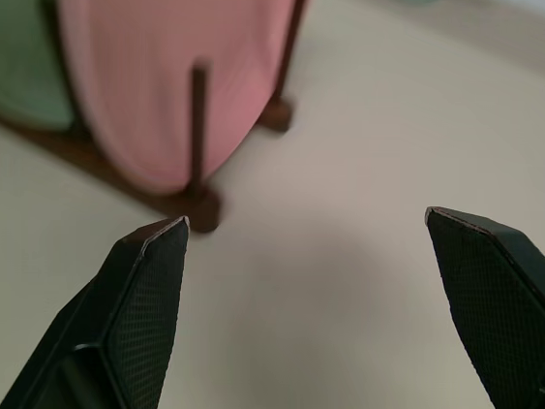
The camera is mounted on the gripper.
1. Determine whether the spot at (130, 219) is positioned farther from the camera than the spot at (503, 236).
Yep
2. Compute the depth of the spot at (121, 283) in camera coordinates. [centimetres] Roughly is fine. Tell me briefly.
About 7 centimeters.
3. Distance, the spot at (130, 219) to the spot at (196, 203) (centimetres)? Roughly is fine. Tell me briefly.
4 centimeters
